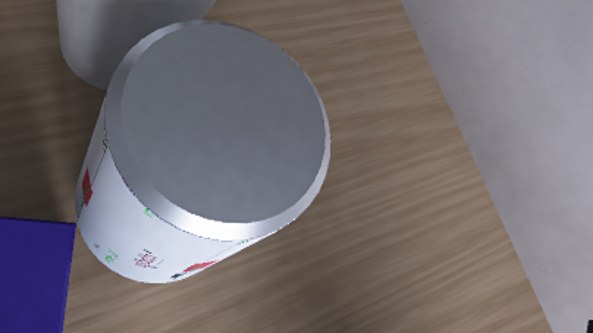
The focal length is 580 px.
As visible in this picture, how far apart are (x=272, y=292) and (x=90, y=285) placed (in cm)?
8.5

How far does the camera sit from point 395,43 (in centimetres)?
36.8

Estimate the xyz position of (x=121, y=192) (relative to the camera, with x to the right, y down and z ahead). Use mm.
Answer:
(-52, 8, 169)

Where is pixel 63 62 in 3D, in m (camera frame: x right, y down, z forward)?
(-0.112, -0.050, 0.272)

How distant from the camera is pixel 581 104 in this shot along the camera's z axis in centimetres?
63.0

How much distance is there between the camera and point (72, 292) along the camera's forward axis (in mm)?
244

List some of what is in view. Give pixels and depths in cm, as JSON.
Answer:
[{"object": "can", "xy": [198, 151], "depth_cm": 16.9}, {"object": "cube", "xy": [2, 279], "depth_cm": 19.4}]

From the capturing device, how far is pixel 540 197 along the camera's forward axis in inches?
27.80

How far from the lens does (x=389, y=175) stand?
0.334 meters

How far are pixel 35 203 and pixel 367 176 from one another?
17.3 centimetres

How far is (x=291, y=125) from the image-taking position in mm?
185

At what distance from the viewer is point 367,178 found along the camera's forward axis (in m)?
0.327

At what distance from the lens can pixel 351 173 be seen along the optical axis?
32.3 centimetres
